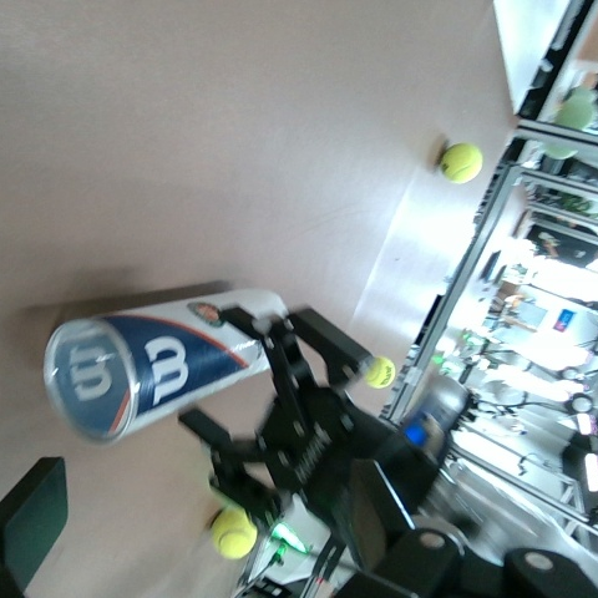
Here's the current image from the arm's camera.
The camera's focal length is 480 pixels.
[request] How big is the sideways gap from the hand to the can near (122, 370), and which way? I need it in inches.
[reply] left by 2 inches
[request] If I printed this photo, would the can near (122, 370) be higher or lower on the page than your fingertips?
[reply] higher
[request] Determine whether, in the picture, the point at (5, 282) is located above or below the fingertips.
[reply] above
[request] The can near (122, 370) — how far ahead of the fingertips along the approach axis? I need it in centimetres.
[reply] ~11 centimetres
